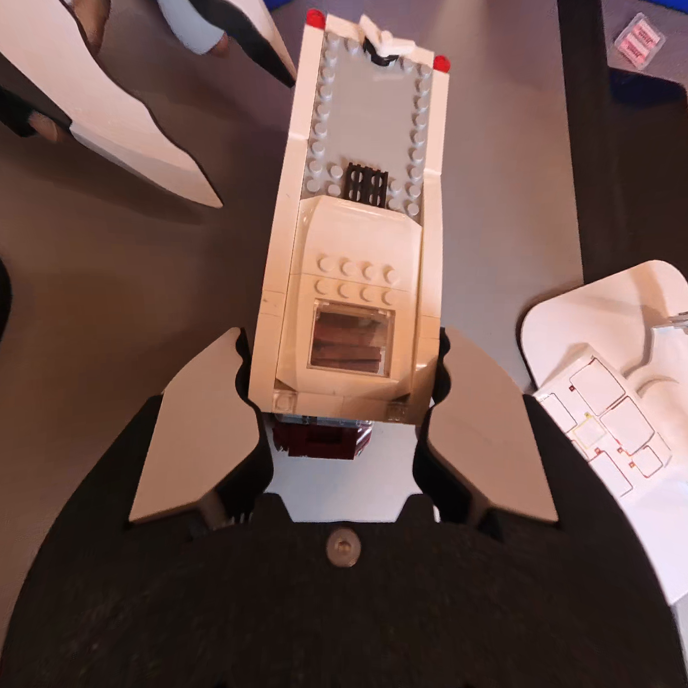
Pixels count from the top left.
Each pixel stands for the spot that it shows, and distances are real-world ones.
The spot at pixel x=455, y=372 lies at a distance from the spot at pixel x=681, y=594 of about 281 mm.
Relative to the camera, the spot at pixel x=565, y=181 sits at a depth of 234 mm.
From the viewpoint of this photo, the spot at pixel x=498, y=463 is 67 mm away.
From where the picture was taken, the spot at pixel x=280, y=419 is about 130 mm away.
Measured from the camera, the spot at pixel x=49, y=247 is 162 mm away.
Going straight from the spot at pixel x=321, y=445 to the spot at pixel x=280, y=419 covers 23 mm.
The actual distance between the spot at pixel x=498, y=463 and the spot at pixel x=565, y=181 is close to 271 mm.
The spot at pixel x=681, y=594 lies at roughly 203 mm from the camera.
